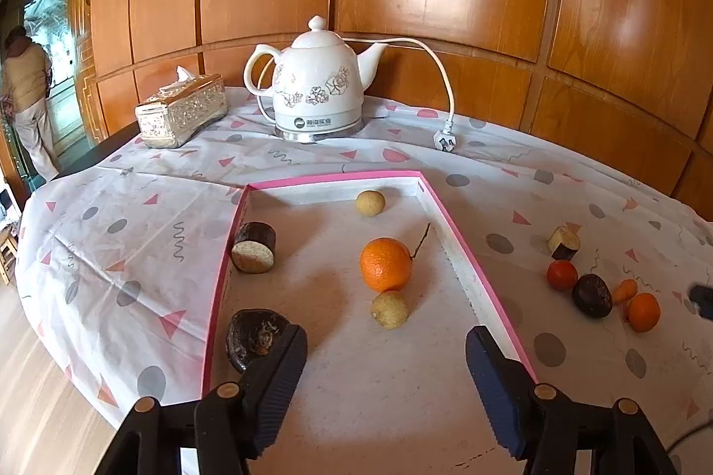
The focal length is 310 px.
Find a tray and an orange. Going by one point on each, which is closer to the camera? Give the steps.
Tray: pixel (386, 442), depth: about 14.6 cm
Orange: pixel (386, 263), depth: about 20.6 cm
Comparison: 14.6 < 20.6
Closer: tray
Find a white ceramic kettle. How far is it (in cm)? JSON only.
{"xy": [320, 79], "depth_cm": 37.3}
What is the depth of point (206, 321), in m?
0.195
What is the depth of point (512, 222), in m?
0.316
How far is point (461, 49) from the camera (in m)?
0.425
